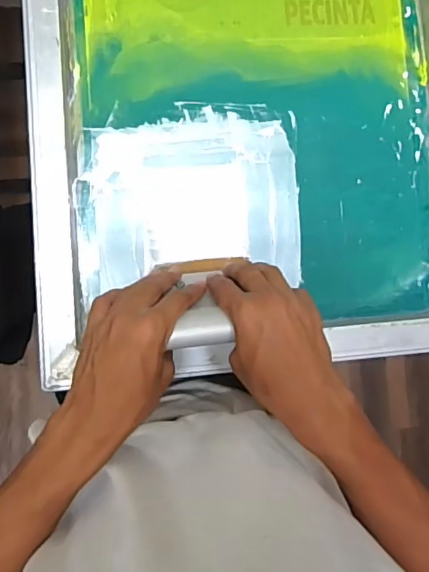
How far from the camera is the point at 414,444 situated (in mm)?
1482

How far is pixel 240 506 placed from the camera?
325 mm

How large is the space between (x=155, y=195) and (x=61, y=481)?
0.28 meters

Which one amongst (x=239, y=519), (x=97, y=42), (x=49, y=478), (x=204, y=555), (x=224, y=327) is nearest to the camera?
(x=204, y=555)

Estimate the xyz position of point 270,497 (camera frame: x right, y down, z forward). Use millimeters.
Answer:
(37, 134, 338)

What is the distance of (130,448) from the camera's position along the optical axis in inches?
15.70

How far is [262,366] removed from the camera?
1.224 feet

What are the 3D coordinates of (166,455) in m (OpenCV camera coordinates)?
(-0.035, 0.123, 0.385)

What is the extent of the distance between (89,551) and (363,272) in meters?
0.37

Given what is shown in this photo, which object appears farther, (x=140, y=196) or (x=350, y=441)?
(x=140, y=196)

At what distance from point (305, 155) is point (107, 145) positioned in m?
0.21

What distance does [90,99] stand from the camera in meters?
0.50

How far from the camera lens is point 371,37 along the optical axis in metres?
0.52

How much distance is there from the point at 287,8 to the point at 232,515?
49.0 cm

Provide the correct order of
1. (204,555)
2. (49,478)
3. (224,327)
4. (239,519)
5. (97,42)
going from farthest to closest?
(97,42) → (224,327) → (49,478) → (239,519) → (204,555)

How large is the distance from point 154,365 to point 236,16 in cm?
38.2

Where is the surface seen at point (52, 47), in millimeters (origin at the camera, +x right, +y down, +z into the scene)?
(-162, -240, 467)

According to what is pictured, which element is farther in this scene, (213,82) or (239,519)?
(213,82)

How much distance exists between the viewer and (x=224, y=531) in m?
0.30

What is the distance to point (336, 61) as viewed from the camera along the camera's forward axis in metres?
0.52

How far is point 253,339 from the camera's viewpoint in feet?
1.24

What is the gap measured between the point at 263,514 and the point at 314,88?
1.353 ft

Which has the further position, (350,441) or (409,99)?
(409,99)
